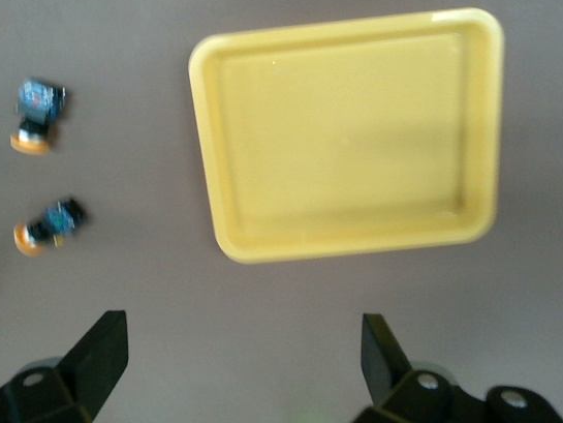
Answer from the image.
The estimated width of the yellow tray is 338 mm.
The yellow-capped buttons sits 446 mm from the camera.
